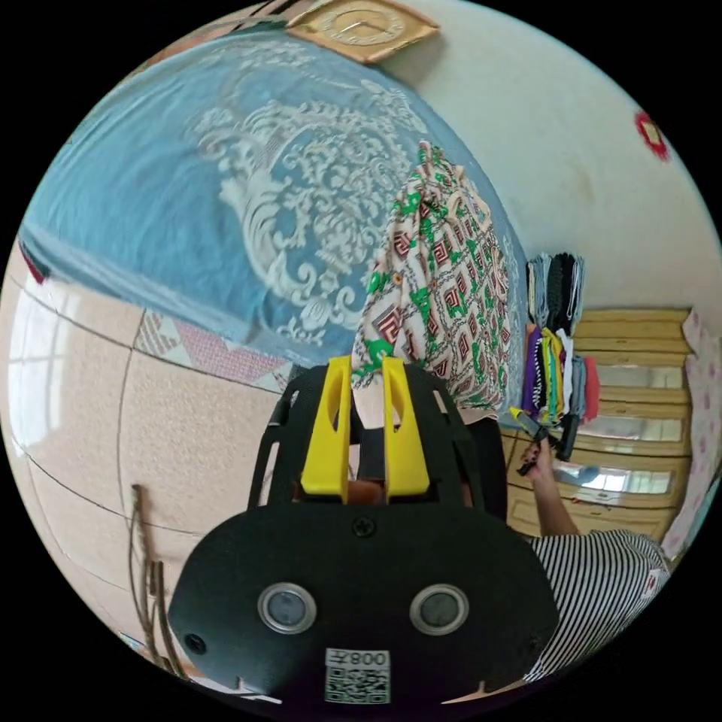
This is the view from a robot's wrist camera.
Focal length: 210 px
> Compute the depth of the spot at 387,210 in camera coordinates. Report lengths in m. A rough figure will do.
~0.23 meters.
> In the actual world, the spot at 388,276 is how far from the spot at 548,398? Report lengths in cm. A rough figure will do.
~86 centimeters.
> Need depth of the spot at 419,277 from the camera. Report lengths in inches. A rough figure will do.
~10 inches.
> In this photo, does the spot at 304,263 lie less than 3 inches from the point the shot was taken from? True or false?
False.
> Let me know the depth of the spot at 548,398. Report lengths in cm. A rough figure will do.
~64 centimeters.
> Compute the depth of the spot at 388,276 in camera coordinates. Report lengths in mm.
~223 millimeters.
